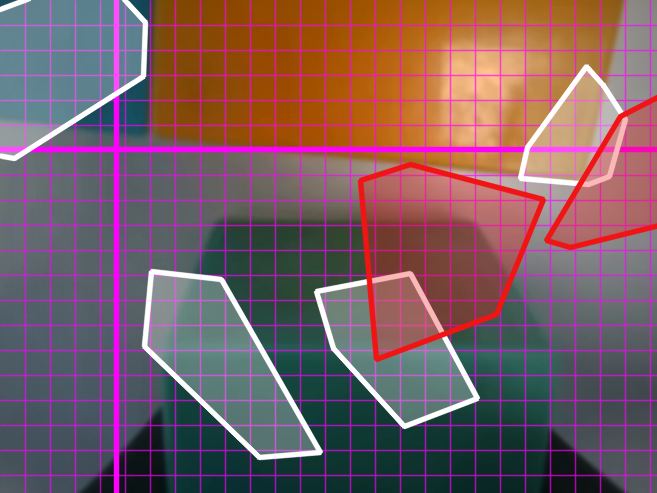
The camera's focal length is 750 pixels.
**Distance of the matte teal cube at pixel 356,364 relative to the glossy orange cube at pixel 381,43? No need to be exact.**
About 3 cm.

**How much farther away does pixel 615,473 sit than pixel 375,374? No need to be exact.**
About 5 cm.

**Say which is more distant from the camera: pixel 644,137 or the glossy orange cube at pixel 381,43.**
Pixel 644,137.

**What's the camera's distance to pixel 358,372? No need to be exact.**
About 8 cm.

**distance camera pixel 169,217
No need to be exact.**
About 11 cm.

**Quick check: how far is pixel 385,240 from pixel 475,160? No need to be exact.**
About 3 cm.

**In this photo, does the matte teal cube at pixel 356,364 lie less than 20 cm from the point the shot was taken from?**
Yep.

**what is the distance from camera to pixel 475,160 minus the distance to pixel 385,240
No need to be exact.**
About -3 cm.

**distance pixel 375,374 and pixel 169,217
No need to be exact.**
About 5 cm.

